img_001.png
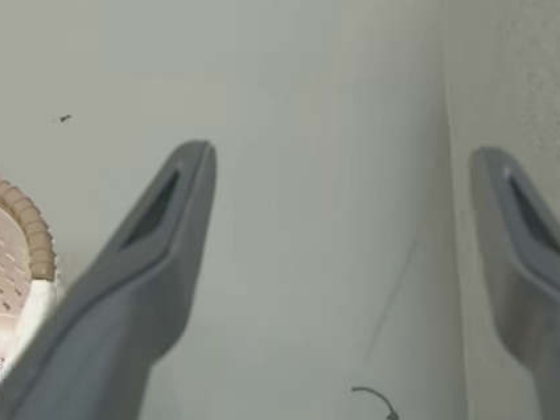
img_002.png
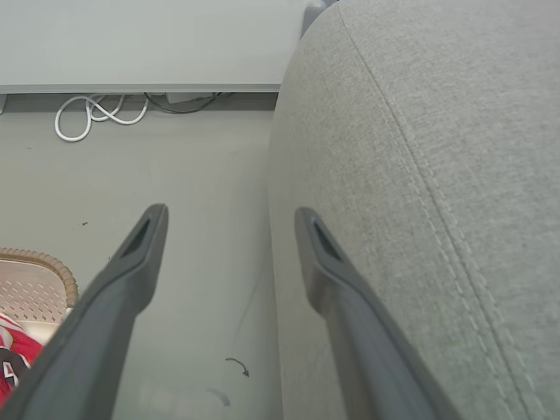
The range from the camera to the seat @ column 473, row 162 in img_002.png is 15.2 centimeters.
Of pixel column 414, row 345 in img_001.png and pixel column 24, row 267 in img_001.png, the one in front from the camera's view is pixel column 24, row 267 in img_001.png.
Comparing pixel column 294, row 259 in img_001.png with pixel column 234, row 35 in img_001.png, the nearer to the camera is pixel column 294, row 259 in img_001.png.
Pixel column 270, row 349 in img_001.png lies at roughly 42.5 centimeters from the camera.
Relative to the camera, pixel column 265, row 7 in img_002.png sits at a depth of 54.2 centimeters.
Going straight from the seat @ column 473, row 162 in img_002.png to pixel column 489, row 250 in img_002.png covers 4.3 centimeters.
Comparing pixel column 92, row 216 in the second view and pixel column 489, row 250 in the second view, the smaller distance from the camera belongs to pixel column 489, row 250 in the second view.
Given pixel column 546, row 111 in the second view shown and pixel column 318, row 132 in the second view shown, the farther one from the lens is pixel column 318, row 132 in the second view shown.
